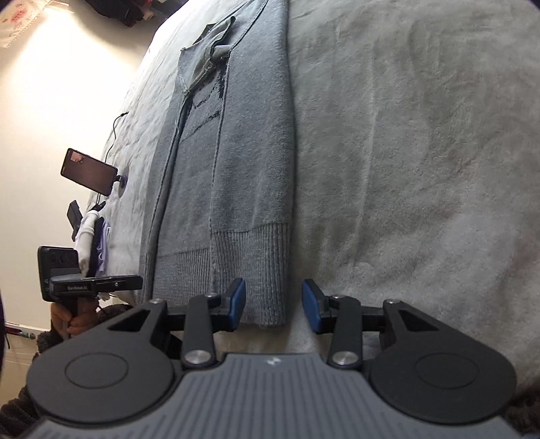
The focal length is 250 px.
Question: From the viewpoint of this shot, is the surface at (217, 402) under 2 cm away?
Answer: no

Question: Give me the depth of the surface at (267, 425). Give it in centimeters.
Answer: The surface at (267, 425) appears at a camera distance of 3.6 cm.

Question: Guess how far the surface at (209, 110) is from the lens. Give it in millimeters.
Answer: The distance from the camera to the surface at (209, 110) is 285 mm.

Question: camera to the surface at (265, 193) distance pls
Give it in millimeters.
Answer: Measured from the camera, the surface at (265, 193) is 172 mm away.

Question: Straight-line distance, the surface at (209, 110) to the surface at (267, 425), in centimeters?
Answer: Between the surface at (209, 110) and the surface at (267, 425), the distance is 31.7 cm.

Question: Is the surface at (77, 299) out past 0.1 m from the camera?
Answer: yes

